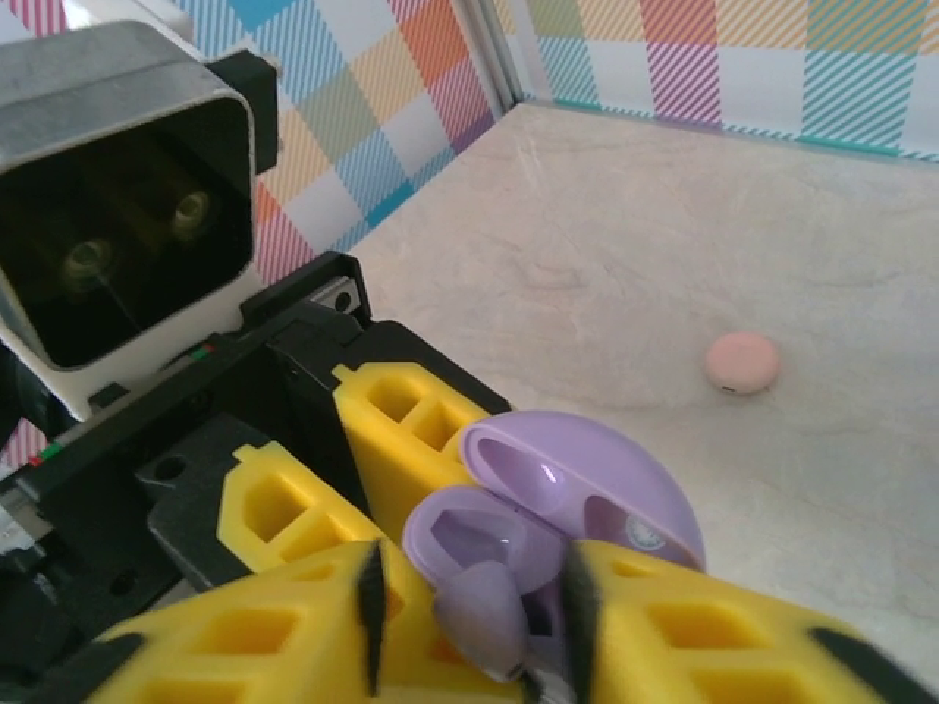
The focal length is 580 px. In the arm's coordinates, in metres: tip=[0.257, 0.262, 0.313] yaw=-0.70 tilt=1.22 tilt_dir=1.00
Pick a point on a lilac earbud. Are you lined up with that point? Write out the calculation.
Lilac earbud: at (477, 605)
Where the gripper would land if lowered straight down: (473, 573)
Error right in the image: about 0.002 m
Error up in the image: about -0.005 m
Image right, in the arm's axes = (cos(yaw), sin(yaw)) = (cos(-0.70), sin(-0.70)) = (0.765, -0.644)
Image up, in the arm's axes = (-sin(yaw), cos(yaw)) = (0.644, 0.765)
Move = error right * image right + error up * image up = 0.002 * (0.765, -0.644) + (-0.005) * (0.644, 0.765) = (-0.002, -0.005) m
New position = tip + move = (0.257, 0.262) + (-0.002, -0.005) = (0.255, 0.257) m
Length of the move = sqrt((-0.002)^2 + (-0.005)^2) = 0.005 m
Lined up (within 0.02 m)? 0.005 < 0.02, so yes
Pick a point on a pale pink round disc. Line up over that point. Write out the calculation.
Pale pink round disc: at (741, 365)
Where the gripper would land if lowered straight down: (473, 573)
Error right in the image: about 0.114 m
Error up in the image: about 0.240 m
Image right, in the arm's axes = (cos(yaw), sin(yaw)) = (cos(-0.70), sin(-0.70)) = (0.765, -0.644)
Image up, in the arm's axes = (-sin(yaw), cos(yaw)) = (0.644, 0.765)
Move = error right * image right + error up * image up = 0.114 * (0.765, -0.644) + 0.240 * (0.644, 0.765) = (0.242, 0.110) m
New position = tip + move = (0.257, 0.262) + (0.242, 0.110) = (0.499, 0.372) m
Length of the move = sqrt(0.242^2 + 0.110^2) = 0.266 m
Already lined up (within 0.02 m)? 0.266 >= 0.02, so no
